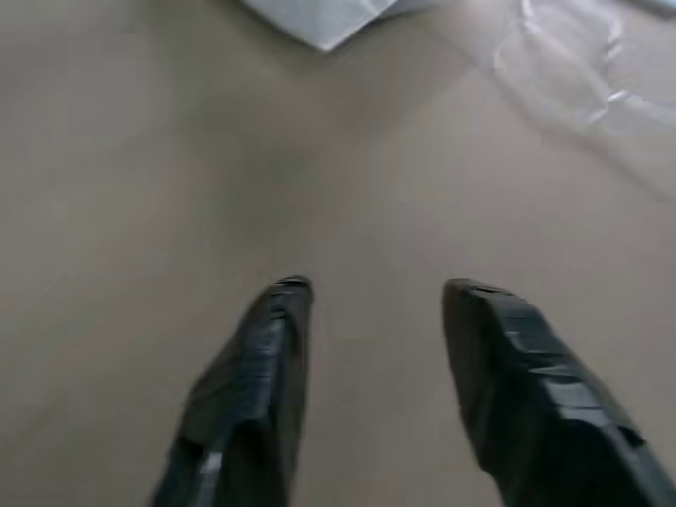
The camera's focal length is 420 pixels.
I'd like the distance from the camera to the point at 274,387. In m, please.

About 0.062m

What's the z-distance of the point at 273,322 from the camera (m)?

About 0.071m

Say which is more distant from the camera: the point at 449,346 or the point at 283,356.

The point at 449,346

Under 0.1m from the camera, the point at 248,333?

Yes

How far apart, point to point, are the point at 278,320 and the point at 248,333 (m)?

About 0.006m

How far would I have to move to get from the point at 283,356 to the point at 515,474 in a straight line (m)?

About 0.040m

